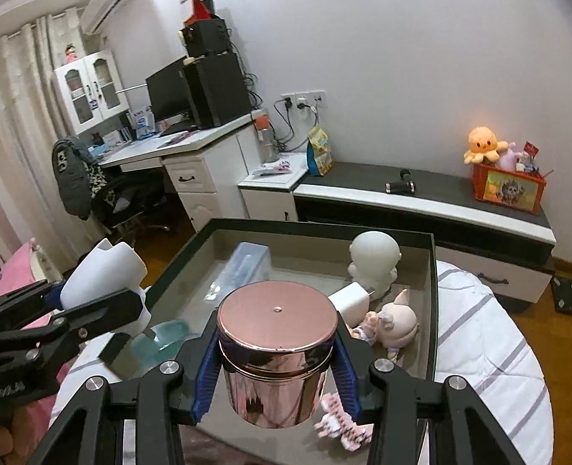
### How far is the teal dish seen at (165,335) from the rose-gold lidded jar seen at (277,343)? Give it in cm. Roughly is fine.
They're about 17 cm apart.

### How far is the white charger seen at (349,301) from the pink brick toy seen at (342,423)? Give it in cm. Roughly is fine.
They're about 10 cm apart.

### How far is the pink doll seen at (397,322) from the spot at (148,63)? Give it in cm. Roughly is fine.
They're about 218 cm apart.

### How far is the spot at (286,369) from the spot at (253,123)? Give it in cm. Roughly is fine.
They're about 135 cm apart.

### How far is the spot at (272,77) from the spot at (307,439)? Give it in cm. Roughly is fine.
They're about 142 cm apart.

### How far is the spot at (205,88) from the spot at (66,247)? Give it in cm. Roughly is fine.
They're about 197 cm apart.

